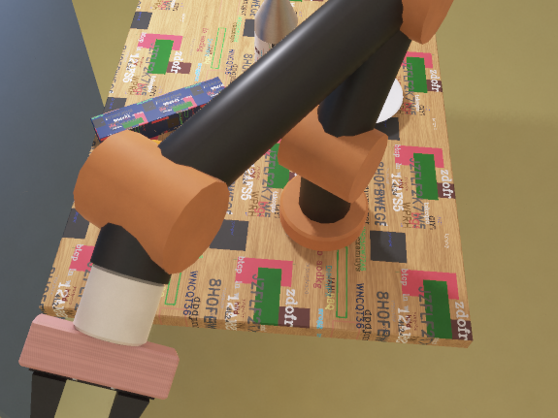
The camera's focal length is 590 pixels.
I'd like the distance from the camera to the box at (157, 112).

Approximately 0.939 m.

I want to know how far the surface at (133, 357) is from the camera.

The depth is 0.531 m.

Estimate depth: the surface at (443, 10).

Roughly 0.667 m from the viewpoint.

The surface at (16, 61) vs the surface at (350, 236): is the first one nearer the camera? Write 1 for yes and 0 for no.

0

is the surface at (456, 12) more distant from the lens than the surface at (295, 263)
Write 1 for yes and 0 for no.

1

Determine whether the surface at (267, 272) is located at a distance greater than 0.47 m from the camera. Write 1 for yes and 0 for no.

1

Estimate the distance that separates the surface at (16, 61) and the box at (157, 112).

That's roughly 0.411 m.

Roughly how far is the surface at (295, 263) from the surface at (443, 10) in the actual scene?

Close to 0.380 m.

